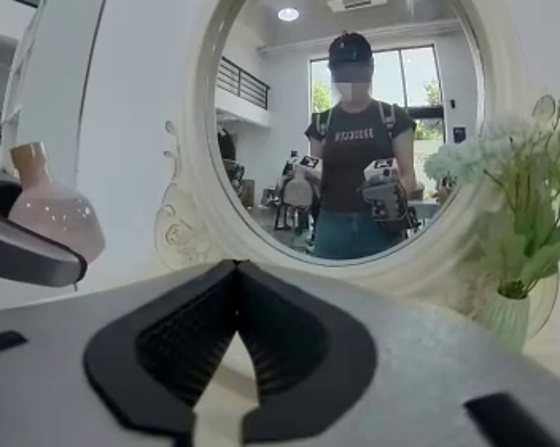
From the viewpoint of this shot, is the point at (193, 108) under 0.3 m away? (Y/N)
=> N.
State how much farther from the camera the point at (438, 275) is than the container at (51, 207).
=> I'd say 0.157 m.
i need the depth for the point at (285, 59)
=> 0.338 m from the camera.
